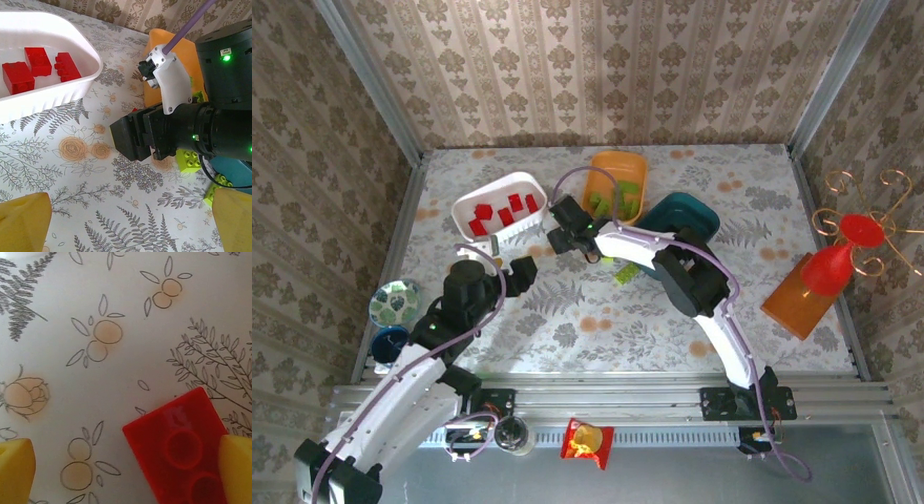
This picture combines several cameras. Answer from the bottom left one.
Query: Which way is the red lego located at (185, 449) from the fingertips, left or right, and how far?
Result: Should be 2.0 centimeters right.
